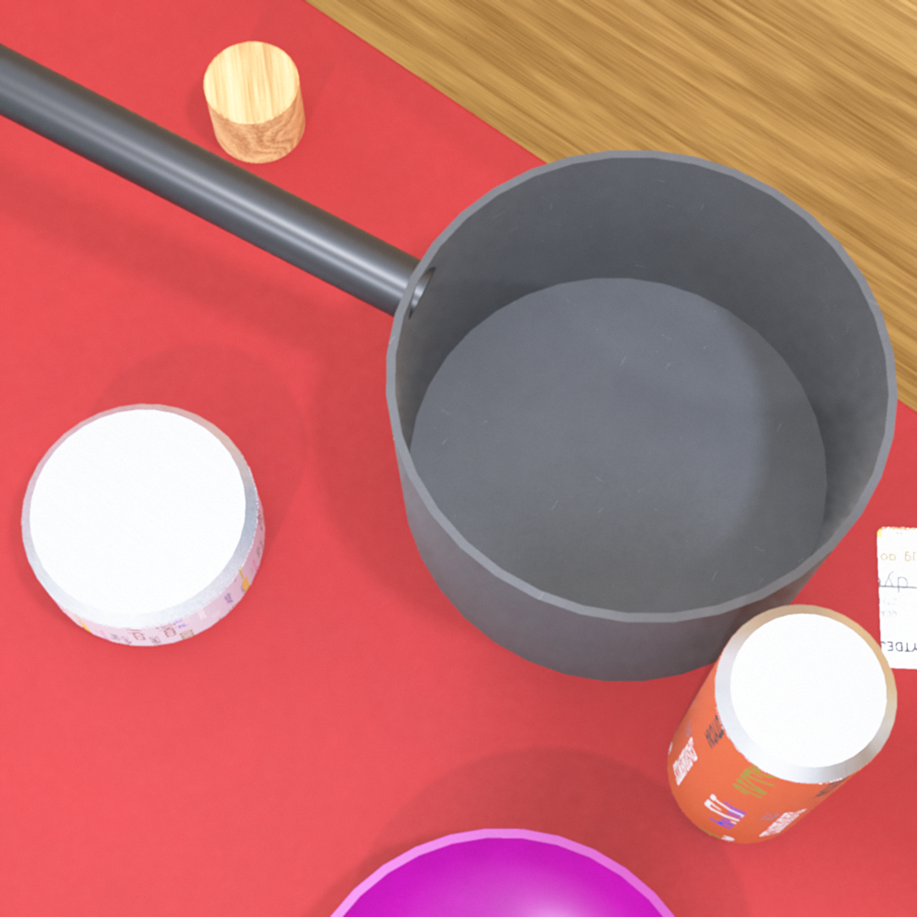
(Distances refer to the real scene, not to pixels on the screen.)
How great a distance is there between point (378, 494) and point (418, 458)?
2.1 centimetres

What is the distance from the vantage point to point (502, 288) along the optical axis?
683 millimetres

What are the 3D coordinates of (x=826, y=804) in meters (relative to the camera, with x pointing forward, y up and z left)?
(0.637, -0.124, -0.132)

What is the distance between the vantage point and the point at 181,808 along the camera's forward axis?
63.7cm

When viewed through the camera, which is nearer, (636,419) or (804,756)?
(804,756)

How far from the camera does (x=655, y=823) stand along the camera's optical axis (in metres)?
0.635

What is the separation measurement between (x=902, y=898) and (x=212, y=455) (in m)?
0.292

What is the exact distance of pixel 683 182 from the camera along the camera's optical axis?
0.631m

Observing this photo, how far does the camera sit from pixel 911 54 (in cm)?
81.6

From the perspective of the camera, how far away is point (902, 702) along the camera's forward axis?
0.650m

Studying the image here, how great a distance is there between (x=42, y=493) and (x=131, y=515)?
3.4cm

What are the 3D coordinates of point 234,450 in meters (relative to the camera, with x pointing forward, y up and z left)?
(0.648, 0.003, 0.082)

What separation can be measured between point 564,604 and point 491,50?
23.12 inches

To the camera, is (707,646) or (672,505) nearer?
(707,646)

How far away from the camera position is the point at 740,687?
516mm

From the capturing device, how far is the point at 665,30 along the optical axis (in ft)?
3.062

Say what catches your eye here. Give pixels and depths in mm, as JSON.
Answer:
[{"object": "can", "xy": [780, 723], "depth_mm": 512}]

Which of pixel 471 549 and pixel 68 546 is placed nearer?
pixel 471 549
